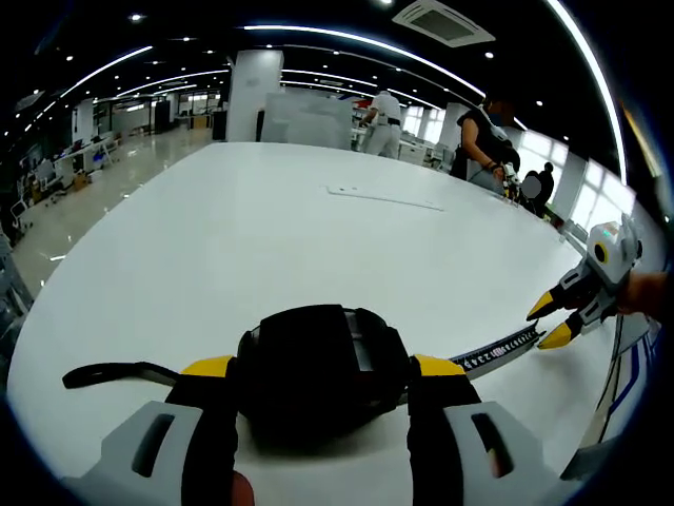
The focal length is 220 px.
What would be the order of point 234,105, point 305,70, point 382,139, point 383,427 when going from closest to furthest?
point 383,427
point 382,139
point 234,105
point 305,70

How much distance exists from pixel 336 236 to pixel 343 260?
0.053 m

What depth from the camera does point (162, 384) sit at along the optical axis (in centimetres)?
10.4

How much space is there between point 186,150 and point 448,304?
4.863m

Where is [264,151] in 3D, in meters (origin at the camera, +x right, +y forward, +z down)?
(-0.243, 0.719, -0.380)

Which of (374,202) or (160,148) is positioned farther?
(160,148)

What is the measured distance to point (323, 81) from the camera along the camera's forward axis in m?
5.006

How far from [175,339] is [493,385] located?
0.923 feet

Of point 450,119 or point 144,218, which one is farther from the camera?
point 450,119

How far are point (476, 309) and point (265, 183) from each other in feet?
1.416

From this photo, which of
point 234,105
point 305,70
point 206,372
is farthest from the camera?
point 305,70

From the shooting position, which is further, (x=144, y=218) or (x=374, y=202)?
(x=374, y=202)

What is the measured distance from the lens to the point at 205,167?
1.626 feet

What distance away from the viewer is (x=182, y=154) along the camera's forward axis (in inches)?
125.71

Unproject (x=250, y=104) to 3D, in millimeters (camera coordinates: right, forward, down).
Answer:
(-1573, 3359, -2910)

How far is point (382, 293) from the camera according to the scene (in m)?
0.227

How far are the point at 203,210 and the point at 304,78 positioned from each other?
268.04 inches

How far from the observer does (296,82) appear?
4911 millimetres

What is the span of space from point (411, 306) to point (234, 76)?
15.659 feet

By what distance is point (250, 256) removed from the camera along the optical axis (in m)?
0.237

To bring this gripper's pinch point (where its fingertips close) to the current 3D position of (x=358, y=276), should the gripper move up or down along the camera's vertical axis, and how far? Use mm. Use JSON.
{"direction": "up", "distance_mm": 37}

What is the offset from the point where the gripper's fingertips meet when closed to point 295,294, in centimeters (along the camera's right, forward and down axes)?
(-3.8, 9.0, -2.3)

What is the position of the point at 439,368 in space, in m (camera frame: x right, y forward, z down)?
(0.048, 0.082, 0.050)

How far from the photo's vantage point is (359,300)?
21.3 centimetres

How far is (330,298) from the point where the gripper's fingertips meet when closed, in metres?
0.096

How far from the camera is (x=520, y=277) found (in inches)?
12.37

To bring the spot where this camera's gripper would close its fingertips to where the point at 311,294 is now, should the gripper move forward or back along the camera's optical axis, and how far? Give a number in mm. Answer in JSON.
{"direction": "forward", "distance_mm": 93}
